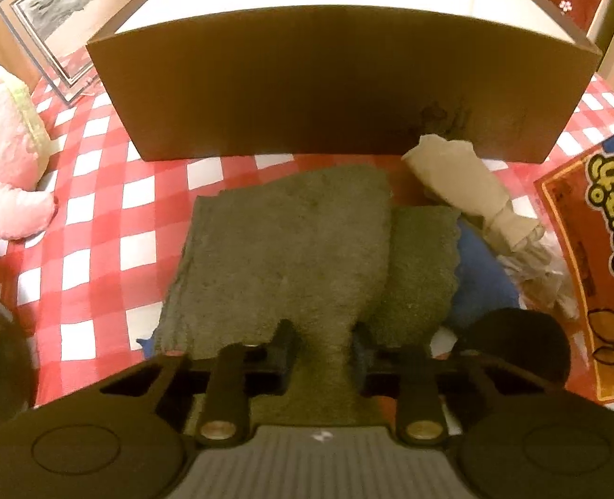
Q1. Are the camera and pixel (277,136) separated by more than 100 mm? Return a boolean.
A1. true

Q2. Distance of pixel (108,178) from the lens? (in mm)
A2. 263

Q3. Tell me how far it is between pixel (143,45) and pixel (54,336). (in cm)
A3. 20.3

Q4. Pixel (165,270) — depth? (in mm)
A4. 220

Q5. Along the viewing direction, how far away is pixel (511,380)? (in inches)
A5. 2.9

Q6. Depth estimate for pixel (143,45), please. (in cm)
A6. 17.3

